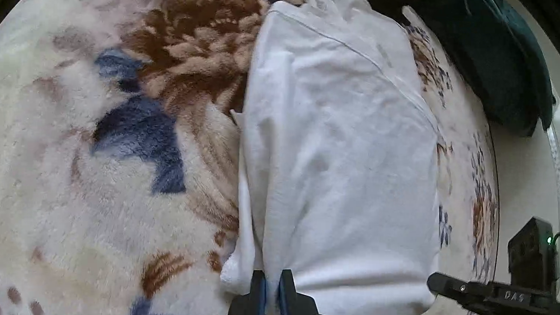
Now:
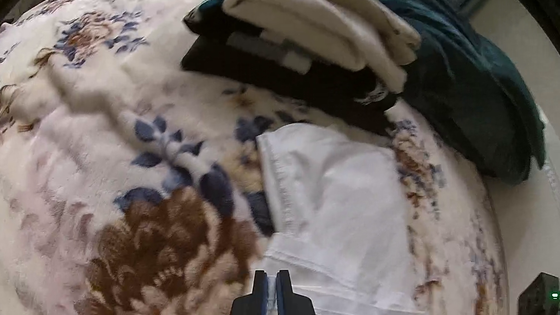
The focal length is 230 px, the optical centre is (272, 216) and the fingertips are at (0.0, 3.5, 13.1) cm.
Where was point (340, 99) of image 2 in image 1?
out of view
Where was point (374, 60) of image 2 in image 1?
out of view
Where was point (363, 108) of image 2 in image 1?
[384, 0]
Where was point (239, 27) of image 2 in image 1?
out of view
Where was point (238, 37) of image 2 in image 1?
out of view
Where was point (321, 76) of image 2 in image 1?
out of view
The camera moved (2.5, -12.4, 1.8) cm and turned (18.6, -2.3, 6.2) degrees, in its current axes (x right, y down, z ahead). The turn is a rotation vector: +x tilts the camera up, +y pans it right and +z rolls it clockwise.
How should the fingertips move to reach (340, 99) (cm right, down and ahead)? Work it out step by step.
Match in image 1: out of view, so can't triangulate
Estimated depth ≈ 25.7 cm
Right of the camera ≈ 8.8 cm
Down from the camera ≈ -14.9 cm
From the fingertips = (right, down, depth) - fingertips = (8.8, -14.9, 25.7) - (0.0, 3.5, 13.1) = (8.8, -18.4, 12.6) cm
Would closing now pinch that exact spot? no
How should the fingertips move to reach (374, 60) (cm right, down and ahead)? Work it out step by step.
Match in image 1: out of view, so can't triangulate
Estimated depth ≈ 20.4 cm
Right of the camera ≈ 12.1 cm
Down from the camera ≈ -18.4 cm
From the fingertips = (right, down, depth) - fingertips = (12.1, -18.4, 20.4) - (0.0, 3.5, 13.1) = (12.1, -21.9, 7.3) cm
Would closing now pinch that exact spot? no
